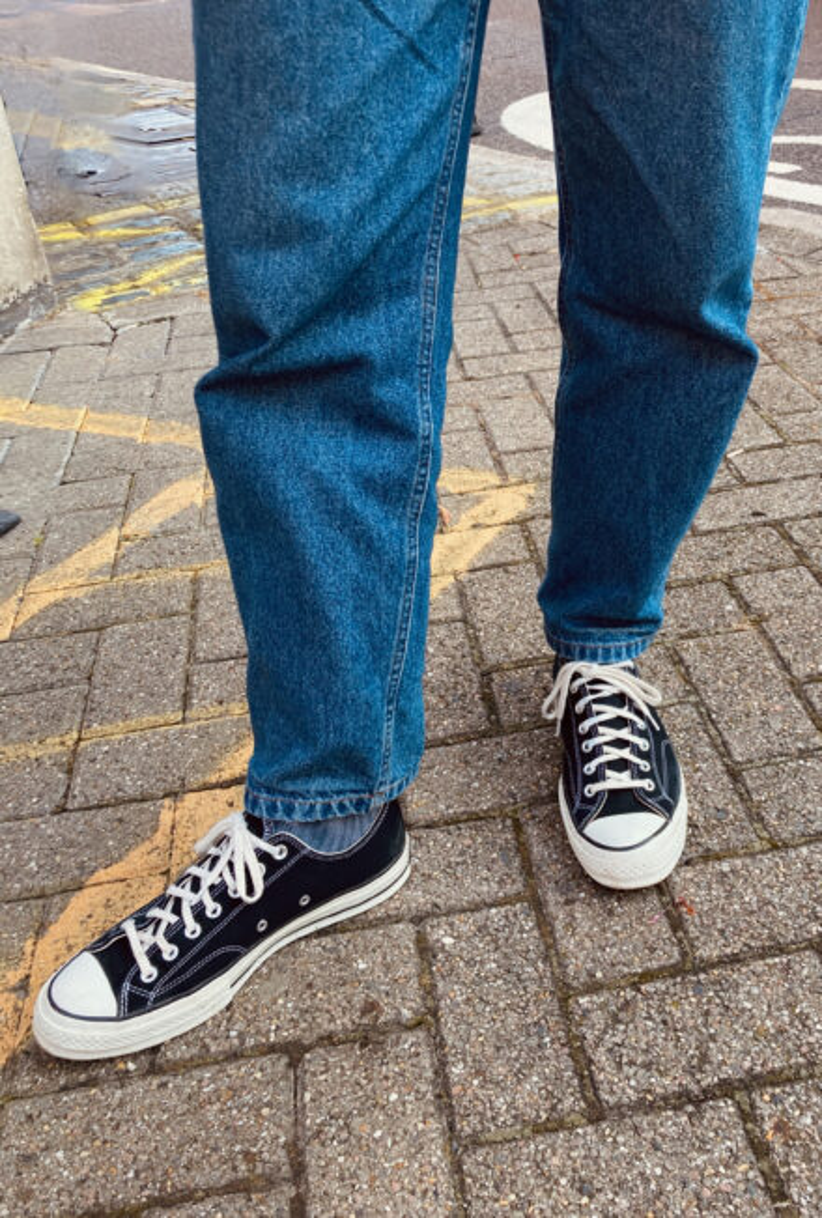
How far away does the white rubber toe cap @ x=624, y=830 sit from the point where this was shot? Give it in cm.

123.6 centimeters

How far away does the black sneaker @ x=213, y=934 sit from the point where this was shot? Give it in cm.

118.7 centimeters

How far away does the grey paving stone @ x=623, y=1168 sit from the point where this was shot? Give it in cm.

106.9 centimeters

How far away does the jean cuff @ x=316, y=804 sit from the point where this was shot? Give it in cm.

118.7 centimeters

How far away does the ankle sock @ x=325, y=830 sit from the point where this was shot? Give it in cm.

121.1 centimeters

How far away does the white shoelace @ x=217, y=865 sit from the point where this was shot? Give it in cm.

120.3 centimeters

